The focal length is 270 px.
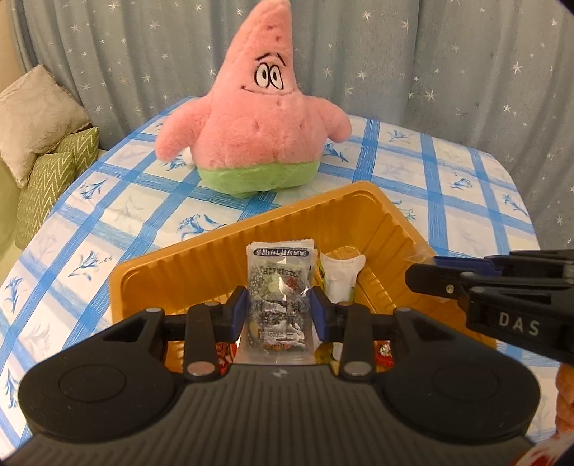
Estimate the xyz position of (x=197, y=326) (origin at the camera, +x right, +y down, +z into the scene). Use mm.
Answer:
(-28, 34, 83)

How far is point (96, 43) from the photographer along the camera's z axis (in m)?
0.60

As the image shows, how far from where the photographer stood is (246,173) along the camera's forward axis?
0.29 m

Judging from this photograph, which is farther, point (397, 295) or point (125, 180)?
point (125, 180)

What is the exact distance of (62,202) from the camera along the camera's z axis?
1.190 feet

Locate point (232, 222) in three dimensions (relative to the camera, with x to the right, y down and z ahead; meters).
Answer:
(-0.059, -0.006, 0.328)

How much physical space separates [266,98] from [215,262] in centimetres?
17.4

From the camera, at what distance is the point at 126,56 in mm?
591

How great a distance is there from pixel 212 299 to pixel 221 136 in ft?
0.55

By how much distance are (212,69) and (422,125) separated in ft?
1.77

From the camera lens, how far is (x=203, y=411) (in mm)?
45

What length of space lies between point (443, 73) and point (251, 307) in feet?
2.02

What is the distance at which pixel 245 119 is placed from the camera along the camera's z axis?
0.26 metres

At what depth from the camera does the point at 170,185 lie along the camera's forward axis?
379mm

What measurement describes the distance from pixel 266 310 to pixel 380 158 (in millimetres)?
362

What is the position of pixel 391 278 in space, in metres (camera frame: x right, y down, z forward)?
(0.113, 0.052, 0.249)

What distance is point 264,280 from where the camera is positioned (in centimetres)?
15.3

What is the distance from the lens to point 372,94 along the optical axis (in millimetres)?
471

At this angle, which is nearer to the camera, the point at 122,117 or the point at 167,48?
the point at 167,48

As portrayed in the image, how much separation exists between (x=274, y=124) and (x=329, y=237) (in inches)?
5.13

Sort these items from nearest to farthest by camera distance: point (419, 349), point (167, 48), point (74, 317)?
point (419, 349) → point (74, 317) → point (167, 48)

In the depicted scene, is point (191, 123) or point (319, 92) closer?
point (191, 123)

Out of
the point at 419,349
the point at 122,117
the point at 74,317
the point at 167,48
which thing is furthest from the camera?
the point at 122,117
